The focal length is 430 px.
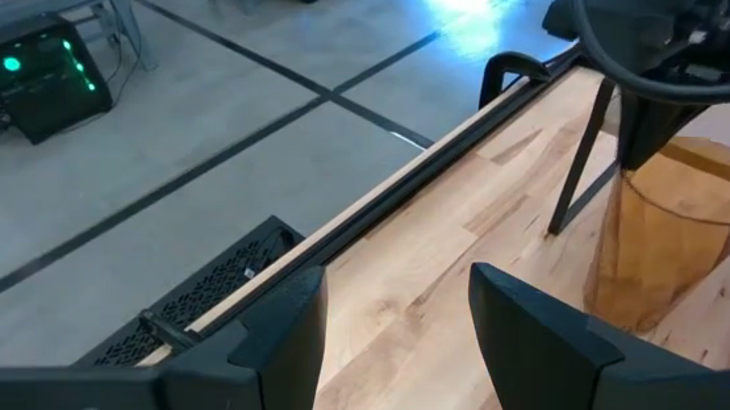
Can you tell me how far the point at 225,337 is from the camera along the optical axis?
67mm

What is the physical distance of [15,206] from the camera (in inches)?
73.75

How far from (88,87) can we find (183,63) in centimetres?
62.6

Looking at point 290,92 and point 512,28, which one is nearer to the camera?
point 290,92

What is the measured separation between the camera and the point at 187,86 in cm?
255.0

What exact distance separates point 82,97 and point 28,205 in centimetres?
74.1

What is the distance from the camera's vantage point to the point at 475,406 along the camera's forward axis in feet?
1.138

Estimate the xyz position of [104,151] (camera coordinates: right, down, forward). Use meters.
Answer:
(-1.327, -0.270, 2.130)

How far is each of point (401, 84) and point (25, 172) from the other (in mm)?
1977

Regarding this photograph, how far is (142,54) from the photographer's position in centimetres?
271.6

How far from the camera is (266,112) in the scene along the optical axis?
2277 mm

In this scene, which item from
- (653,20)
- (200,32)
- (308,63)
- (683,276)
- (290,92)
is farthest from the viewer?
(200,32)

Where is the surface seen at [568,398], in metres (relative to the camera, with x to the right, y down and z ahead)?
(0.031, 0.030, 0.066)

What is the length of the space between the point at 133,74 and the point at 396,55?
1.690m

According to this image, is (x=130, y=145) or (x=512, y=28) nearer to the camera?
(x=130, y=145)

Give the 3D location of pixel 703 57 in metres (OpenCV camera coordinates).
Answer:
(0.188, -0.082, 0.239)

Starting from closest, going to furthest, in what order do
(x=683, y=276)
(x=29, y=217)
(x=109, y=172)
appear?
(x=683, y=276)
(x=29, y=217)
(x=109, y=172)

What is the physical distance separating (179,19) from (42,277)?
97.03 inches

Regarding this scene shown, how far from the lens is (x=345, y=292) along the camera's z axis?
433 mm

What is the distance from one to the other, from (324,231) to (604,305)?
0.281m

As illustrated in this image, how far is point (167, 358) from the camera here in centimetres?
37.4

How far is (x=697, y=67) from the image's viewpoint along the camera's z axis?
0.243m

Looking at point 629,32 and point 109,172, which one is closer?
point 629,32
